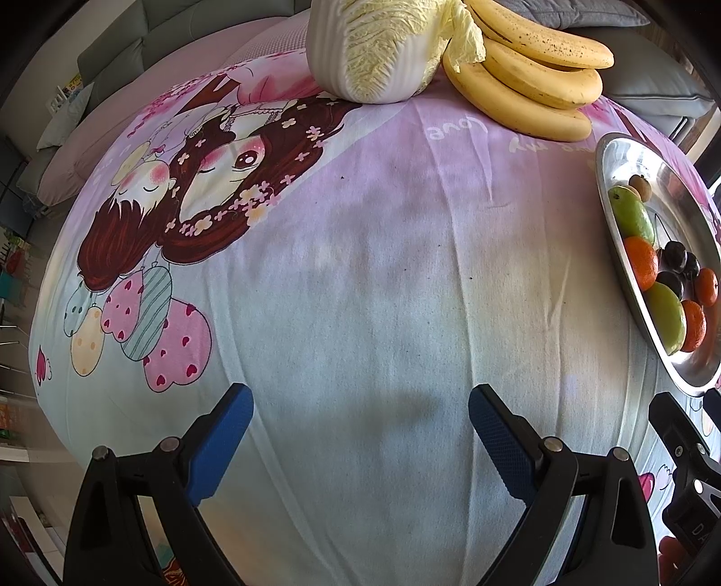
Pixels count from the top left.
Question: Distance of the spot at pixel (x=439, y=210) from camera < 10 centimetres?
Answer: No.

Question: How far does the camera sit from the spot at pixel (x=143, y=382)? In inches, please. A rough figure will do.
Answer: 6

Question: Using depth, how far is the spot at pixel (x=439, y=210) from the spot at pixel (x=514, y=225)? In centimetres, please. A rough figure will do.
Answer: 5

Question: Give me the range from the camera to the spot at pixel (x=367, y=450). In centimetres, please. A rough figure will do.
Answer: 12

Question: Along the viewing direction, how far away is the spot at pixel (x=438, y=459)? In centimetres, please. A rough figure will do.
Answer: 12

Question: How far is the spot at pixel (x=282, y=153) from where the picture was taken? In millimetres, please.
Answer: 187

